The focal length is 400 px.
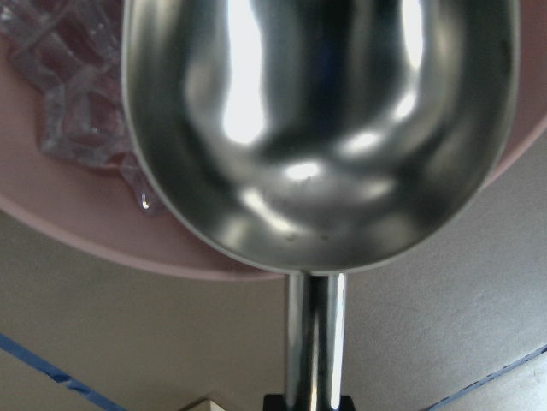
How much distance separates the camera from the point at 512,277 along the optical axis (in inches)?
12.58

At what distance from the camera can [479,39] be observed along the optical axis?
0.108m

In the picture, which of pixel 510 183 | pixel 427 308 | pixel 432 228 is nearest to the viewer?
pixel 432 228

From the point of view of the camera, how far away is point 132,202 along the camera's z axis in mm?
137

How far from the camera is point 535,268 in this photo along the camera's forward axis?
319 millimetres

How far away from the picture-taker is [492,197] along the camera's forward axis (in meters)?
0.271

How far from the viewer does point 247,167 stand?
0.121 meters

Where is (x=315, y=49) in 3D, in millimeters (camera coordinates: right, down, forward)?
(12, -46, 118)

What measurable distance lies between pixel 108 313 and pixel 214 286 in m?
0.069

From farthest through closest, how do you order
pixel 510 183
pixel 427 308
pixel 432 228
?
pixel 427 308, pixel 510 183, pixel 432 228

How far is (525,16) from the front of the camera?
13.6 centimetres

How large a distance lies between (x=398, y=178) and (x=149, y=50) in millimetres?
79

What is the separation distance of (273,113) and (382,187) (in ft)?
0.130

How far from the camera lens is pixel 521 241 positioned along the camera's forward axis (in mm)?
299

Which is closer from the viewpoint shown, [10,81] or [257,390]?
[10,81]

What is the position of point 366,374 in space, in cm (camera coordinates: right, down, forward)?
(8.0, 14.8, 34.5)

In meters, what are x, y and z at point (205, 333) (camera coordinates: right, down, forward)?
(-0.049, 0.091, 0.279)

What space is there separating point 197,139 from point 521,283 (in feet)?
1.048

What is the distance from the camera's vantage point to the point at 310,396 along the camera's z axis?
12.3 cm

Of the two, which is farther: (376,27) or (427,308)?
(427,308)

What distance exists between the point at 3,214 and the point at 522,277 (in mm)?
367

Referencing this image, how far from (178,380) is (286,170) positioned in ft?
0.784

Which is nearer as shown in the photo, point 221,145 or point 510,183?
point 221,145
